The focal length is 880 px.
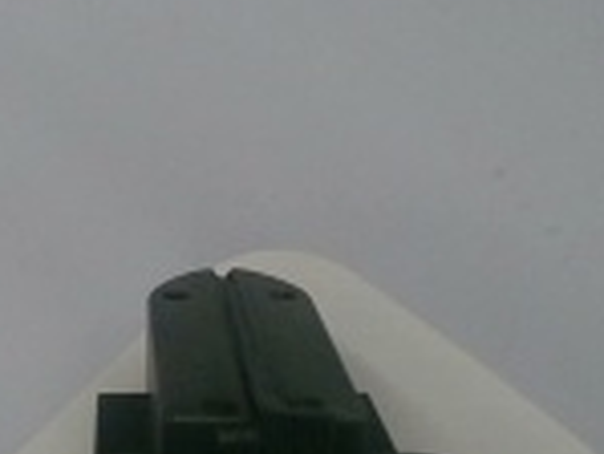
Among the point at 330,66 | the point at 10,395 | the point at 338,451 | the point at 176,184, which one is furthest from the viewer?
the point at 330,66

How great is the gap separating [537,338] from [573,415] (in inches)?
0.57

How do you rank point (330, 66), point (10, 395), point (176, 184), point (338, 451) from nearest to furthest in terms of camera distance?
point (338, 451) → point (10, 395) → point (176, 184) → point (330, 66)

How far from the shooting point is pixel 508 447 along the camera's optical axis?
0.388 ft

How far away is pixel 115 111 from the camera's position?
0.173 metres

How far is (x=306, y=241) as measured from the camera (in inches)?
6.48

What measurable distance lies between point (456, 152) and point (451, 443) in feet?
0.255

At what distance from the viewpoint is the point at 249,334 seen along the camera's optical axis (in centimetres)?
9.0

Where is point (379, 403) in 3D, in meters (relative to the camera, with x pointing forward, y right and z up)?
(0.118, 0.010, -0.023)

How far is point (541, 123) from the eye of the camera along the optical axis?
0.189 meters

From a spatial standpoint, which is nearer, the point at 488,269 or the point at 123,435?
the point at 123,435

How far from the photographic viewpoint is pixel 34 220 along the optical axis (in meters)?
0.157

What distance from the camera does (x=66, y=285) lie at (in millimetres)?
151

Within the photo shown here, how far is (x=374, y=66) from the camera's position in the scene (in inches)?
7.47

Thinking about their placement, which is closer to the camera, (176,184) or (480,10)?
(176,184)

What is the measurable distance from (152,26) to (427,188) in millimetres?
66

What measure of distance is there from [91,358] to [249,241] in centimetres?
3.7

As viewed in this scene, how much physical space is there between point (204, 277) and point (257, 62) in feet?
0.293

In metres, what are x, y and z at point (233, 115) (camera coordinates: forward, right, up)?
(0.177, -0.014, 0.022)

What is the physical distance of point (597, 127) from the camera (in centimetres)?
19.1

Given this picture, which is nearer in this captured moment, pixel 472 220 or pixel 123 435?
pixel 123 435

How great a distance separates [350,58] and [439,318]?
6.0 cm

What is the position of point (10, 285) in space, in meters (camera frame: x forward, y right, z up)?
(0.149, -0.051, -0.010)
